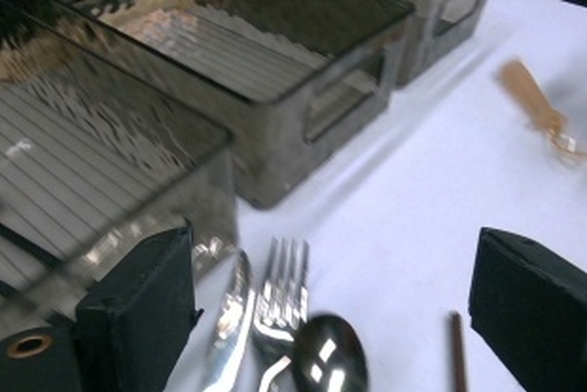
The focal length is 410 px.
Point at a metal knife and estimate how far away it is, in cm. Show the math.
Location: (222, 349)
Edge pixels: (211, 352), (241, 359)
Size in pixels = √((241 − 211)² + (359 − 352)²) = 31 px
True size ≈ 1.4 cm
Distance = focal length × true size ÷ size in pixels = 410 × 1.4 ÷ 31 = 18.5 cm
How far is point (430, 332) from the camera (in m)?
0.21
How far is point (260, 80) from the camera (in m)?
0.34
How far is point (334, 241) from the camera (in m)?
0.24
